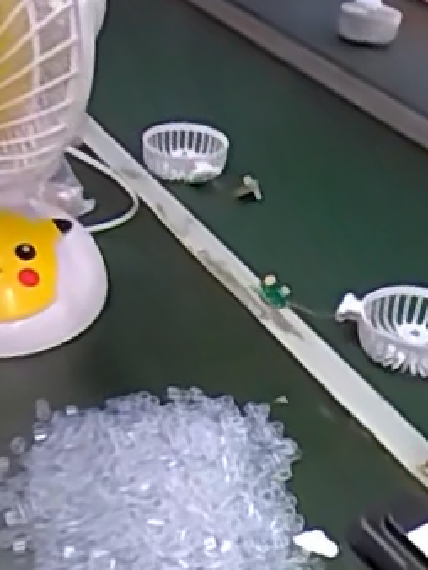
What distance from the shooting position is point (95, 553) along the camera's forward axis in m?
0.50

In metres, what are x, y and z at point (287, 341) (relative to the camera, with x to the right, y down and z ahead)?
(0.055, 0.044, 0.731)

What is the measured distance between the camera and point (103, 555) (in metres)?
0.50

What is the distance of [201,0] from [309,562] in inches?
44.23

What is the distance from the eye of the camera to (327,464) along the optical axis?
1.935 ft

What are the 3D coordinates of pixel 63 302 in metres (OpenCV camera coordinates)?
(-0.106, 0.012, 0.661)

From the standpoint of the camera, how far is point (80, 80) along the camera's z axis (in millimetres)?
549

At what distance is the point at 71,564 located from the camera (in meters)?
0.50

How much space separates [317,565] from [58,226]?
320 mm

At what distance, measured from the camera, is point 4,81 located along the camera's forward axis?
1.730 ft

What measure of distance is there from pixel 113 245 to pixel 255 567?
360mm

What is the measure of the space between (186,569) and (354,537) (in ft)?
0.33

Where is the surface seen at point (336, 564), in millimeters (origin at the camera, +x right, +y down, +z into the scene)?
(69, 157, 527)

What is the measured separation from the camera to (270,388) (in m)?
0.64

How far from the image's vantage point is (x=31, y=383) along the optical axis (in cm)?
66.7

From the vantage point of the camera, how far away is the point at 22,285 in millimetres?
658
